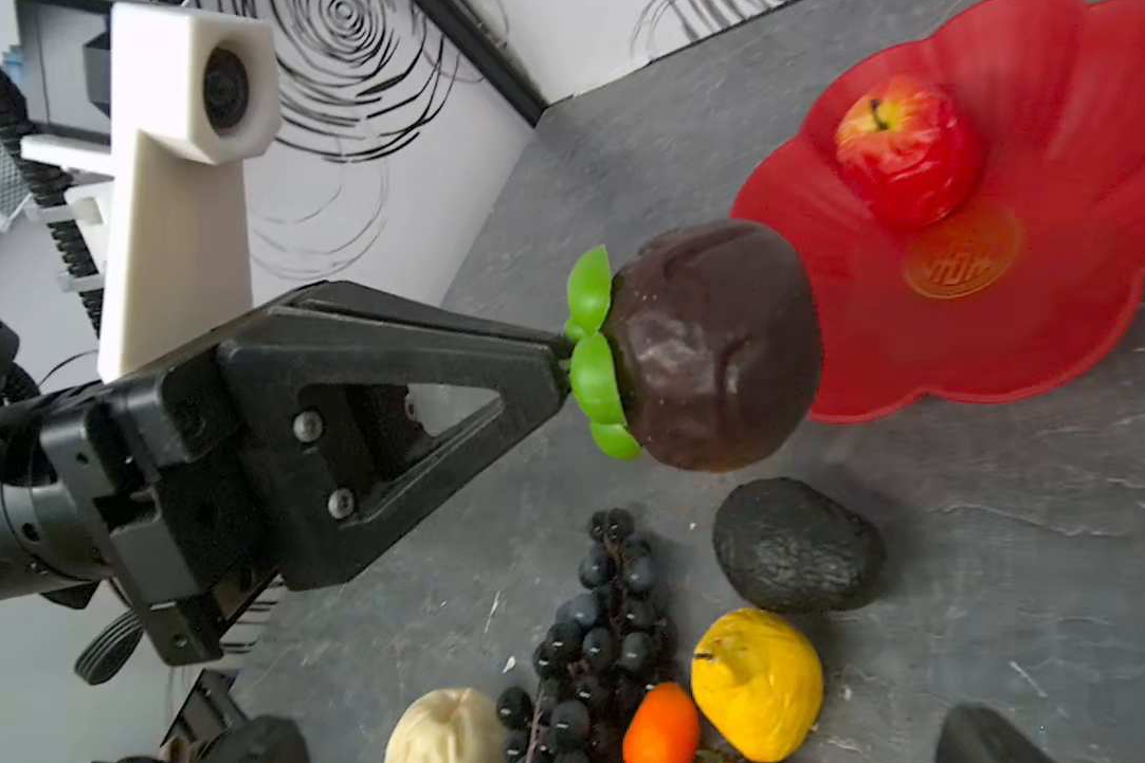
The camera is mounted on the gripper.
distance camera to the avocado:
301 mm
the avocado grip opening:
72 mm
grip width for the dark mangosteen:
48 mm
